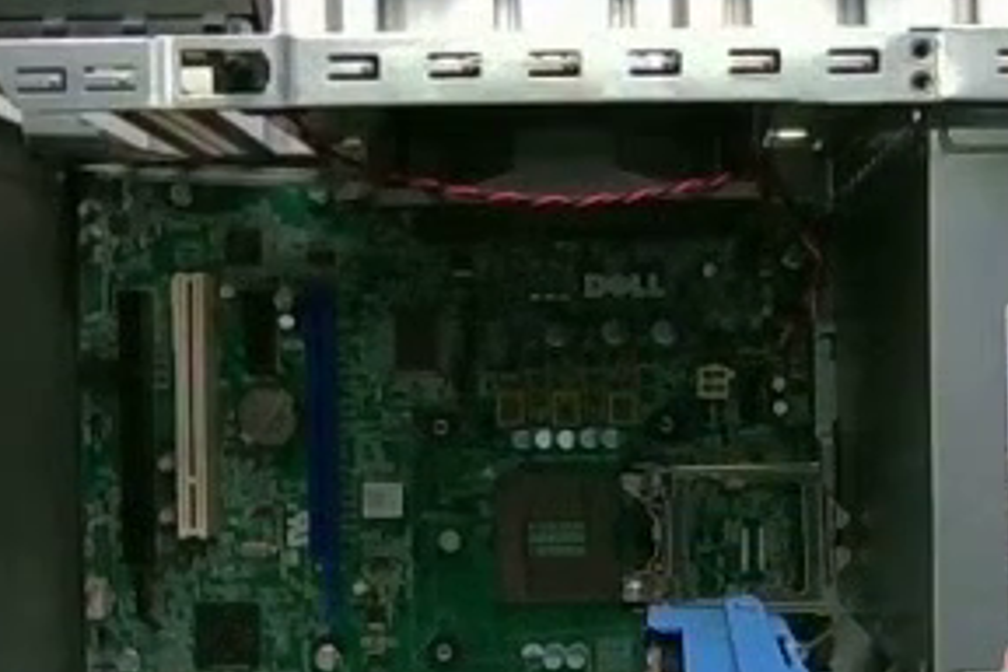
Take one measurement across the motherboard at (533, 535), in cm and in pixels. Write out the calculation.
Actual size ≈ 24.7 cm
Edges: (85, 535), (831, 535)
Size in the image = 831 − 85 = 746 px
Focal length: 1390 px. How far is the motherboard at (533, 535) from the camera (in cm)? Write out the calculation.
Depth = focal length × actual size / size in the image = 1390 × 24.7 / 746 = 46.0 cm
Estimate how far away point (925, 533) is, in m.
0.33
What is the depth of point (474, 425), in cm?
46.2
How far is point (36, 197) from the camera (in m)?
0.43
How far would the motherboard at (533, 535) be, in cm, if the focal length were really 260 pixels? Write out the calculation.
Depth = focal length × actual size / size in the image = 260 × 24.7 / 746 = 8.6 cm
